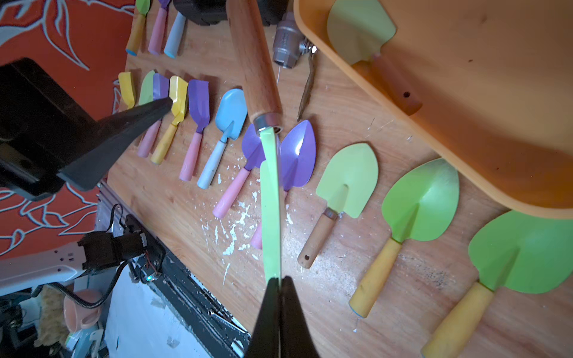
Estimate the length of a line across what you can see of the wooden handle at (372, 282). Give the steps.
Real span ~ 9.9 cm
Edges: (356, 312), (396, 241)
Span in the image = sqrt((396 - 356)**2 + (312 - 241)**2) = 81 px
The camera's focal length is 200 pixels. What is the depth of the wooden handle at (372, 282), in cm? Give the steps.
Depth = focal length * real span / span in the image = 200 * 9.9 / 81 = 24.4 cm
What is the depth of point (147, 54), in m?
0.550
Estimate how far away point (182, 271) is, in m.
0.496
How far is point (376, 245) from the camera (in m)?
0.280
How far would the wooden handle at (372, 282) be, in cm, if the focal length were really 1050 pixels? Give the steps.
Depth = focal length * real span / span in the image = 1050 * 9.9 / 81 = 128.3 cm
